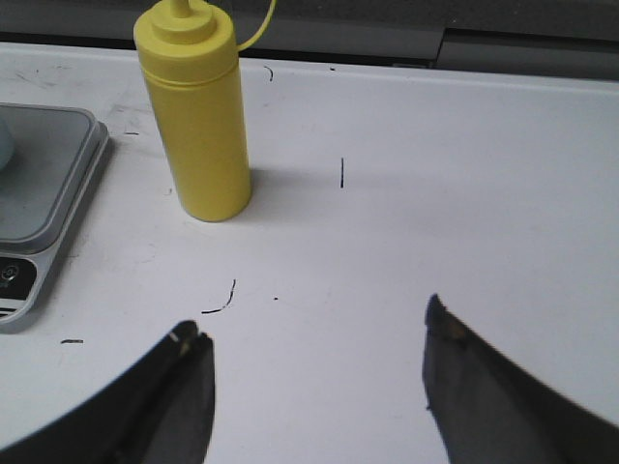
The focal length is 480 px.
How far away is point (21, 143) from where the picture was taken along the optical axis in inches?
15.80

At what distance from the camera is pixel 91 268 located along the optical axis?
0.38 m

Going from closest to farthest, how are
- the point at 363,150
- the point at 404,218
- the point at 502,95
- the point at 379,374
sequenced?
the point at 379,374, the point at 404,218, the point at 363,150, the point at 502,95

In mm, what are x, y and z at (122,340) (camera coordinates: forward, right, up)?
(343, -132, -86)

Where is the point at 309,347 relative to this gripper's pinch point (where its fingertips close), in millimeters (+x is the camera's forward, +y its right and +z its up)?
(229, 0, -60)

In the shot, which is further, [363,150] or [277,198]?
[363,150]

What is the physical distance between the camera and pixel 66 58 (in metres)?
0.53

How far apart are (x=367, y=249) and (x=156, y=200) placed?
0.618 feet

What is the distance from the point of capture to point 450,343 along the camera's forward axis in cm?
9.5

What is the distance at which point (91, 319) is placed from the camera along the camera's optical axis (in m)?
0.35

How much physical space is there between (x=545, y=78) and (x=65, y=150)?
19.65 inches

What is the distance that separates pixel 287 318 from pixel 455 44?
1.186 feet

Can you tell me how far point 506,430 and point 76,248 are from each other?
15.01 inches

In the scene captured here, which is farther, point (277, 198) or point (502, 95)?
point (502, 95)

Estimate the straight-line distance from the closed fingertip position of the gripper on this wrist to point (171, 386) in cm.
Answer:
4.0

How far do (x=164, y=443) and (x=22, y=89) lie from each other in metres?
0.52

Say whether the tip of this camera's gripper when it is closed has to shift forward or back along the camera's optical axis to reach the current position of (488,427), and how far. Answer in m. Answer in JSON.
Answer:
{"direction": "back", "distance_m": 0.038}

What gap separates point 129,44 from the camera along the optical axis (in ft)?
1.79

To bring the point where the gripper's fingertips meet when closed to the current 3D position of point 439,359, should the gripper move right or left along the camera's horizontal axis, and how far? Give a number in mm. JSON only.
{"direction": "right", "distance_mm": 25}

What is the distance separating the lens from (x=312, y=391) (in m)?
0.33

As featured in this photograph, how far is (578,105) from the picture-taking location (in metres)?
0.52

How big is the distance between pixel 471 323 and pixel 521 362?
4.2cm

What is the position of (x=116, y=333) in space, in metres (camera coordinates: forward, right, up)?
(0.346, -0.137, -0.082)

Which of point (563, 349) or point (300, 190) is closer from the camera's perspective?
point (563, 349)

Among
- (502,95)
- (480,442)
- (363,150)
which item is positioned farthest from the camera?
(502,95)

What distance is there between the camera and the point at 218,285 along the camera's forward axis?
0.37 m

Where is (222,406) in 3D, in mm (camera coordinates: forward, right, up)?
(319, -56, -124)
